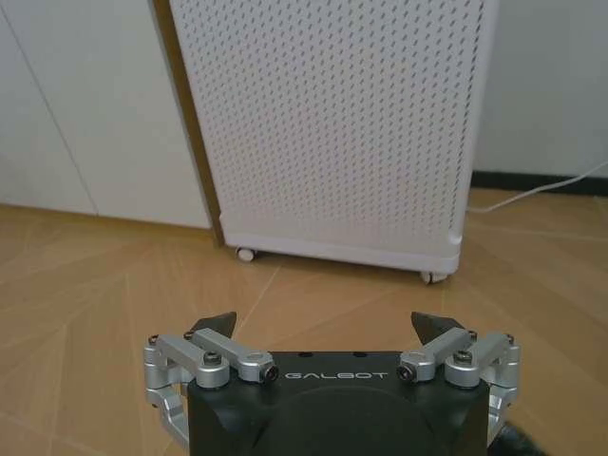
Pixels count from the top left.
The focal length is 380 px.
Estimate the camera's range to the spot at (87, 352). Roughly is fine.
about 79 centimeters

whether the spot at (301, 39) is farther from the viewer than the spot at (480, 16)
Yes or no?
yes

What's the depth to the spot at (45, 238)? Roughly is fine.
about 121 centimeters

